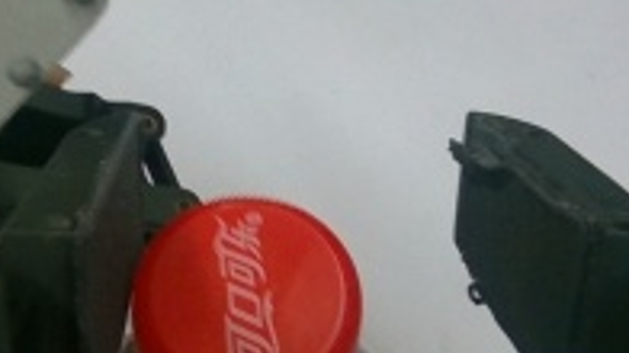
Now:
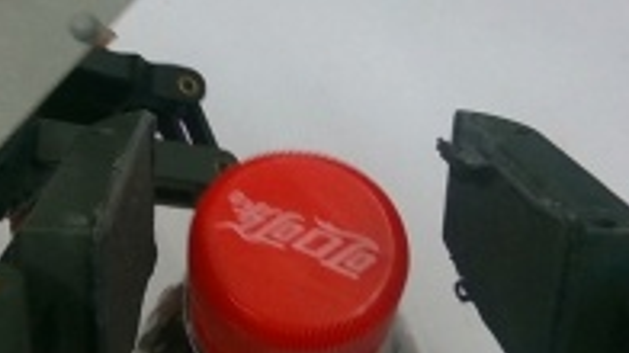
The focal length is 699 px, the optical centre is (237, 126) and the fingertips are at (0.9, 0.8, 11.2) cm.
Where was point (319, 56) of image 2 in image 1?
[287, 84]
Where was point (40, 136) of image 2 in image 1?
out of view
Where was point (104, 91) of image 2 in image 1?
[56, 131]
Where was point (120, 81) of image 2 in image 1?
[70, 113]
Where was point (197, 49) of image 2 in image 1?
[163, 80]
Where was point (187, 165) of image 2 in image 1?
[148, 205]
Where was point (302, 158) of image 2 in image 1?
[256, 203]
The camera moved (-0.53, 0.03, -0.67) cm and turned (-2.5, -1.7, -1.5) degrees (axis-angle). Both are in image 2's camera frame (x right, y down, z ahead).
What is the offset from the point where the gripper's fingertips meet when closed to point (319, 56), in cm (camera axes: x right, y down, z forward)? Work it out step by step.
Match in image 1: (287, 84)
Lens distortion: small
With the camera's turn undone = (287, 84) rotated by (2.5, 1.7, 1.5) degrees = (310, 55)
Disparity in x = 310 - 319 = -9 px, too small to triangulate
Estimated depth ≈ 36.0 cm
Right of the camera = (x - centre x) * depth / focal length = (319 - 237) * 36.0 / 699 = 4.2 cm
Down from the camera = (y - centre y) * depth / focal length = (56 - 126) * 36.0 / 699 = -3.6 cm
Offset = (right, down, depth) - fingertips = (4.2, -3.6, 36.0) - (0.9, 0.8, 11.2) = (3.3, -4.4, 24.8) cm
Would the fingertips close on that exact spot? no
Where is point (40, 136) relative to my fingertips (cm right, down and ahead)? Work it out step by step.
Match in image 1: out of view, so can't triangulate
Estimated depth ≈ 13.7 cm
Right of the camera = (x - centre x) * depth / focal length = (40 - 237) * 13.7 / 699 = -3.9 cm
Down from the camera = (y - centre y) * depth / focal length = (136 - 126) * 13.7 / 699 = 0.2 cm
Offset = (right, down, depth) - fingertips = (-3.9, 0.2, 13.7) - (0.9, 0.8, 11.2) = (-4.8, -0.6, 2.5) cm
Would the fingertips close on that exact spot? no
